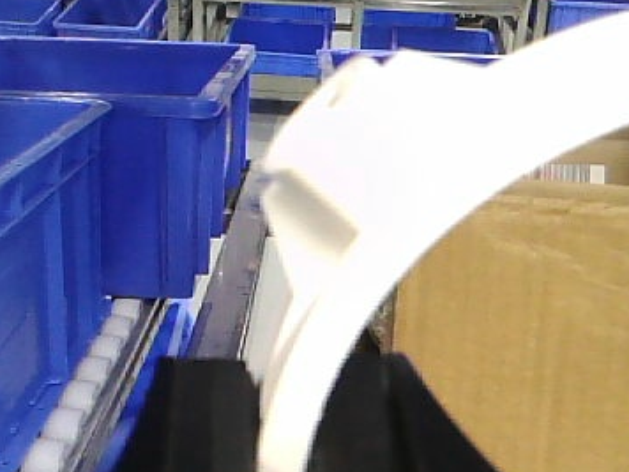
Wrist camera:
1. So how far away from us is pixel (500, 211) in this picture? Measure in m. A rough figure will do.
It's 0.35 m away.
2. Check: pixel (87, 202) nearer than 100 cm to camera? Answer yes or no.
Yes.
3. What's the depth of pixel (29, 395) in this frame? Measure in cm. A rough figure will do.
Somewhere near 51 cm.
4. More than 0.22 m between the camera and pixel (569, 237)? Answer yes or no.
Yes.
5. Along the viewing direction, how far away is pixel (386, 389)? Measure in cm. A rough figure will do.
Estimated at 11 cm.
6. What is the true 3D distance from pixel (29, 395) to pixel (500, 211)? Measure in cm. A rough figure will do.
Around 30 cm.
